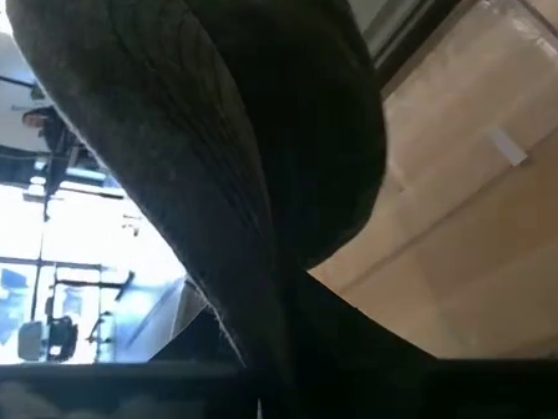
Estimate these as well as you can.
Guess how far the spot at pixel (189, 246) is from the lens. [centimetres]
6.7 centimetres
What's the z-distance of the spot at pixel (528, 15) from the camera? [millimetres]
278 millimetres
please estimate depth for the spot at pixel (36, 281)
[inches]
150.3 inches
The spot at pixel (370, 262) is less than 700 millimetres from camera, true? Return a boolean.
True
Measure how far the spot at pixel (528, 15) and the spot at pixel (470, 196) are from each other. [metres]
0.120 metres
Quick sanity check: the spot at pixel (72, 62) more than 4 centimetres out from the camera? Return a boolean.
True
